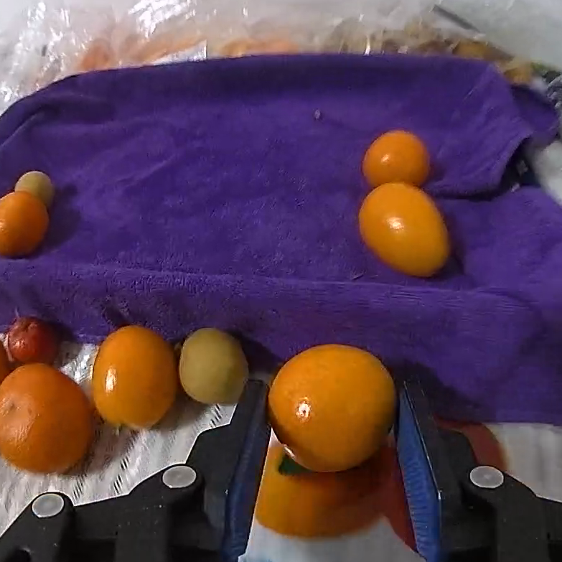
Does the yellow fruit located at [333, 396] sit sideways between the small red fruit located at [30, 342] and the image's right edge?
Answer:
yes
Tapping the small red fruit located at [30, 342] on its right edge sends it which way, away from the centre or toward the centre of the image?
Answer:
away from the centre
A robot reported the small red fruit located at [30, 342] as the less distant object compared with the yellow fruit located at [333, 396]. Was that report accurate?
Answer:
no
